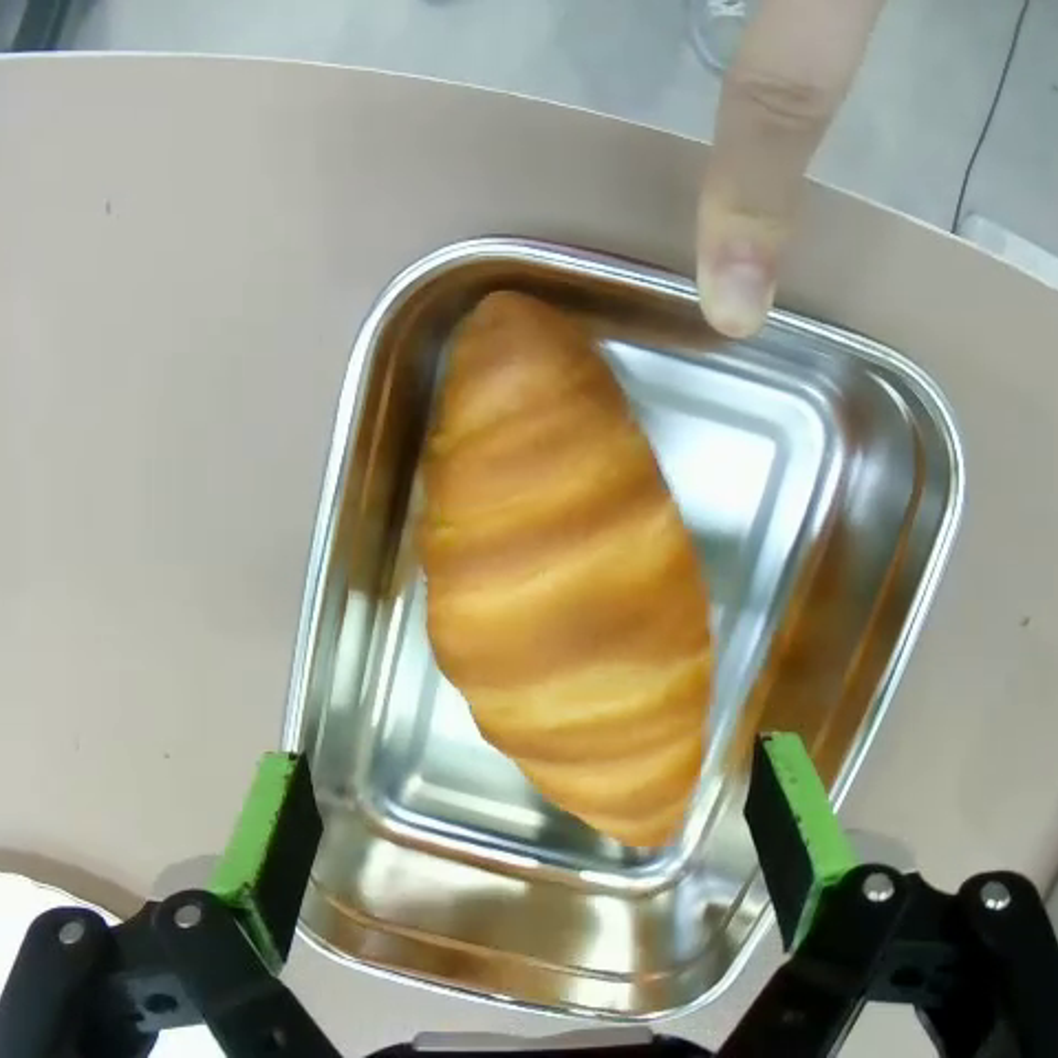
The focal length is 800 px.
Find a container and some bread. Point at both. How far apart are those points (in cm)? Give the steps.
Container: pixel (876, 640), depth ≈ 16.4 cm
Bread: pixel (558, 594), depth ≈ 16.6 cm
Gap in the image plane ≈ 7.3 cm
Depth gap = 16.6 - 16.4 = 0.2 cm
Distance = √(gap in the image plane² + depth gap²) = √(7.3² + 0.2²) = 7.3 cm
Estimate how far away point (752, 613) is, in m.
0.209
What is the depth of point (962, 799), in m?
0.224
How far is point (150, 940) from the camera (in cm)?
8.9
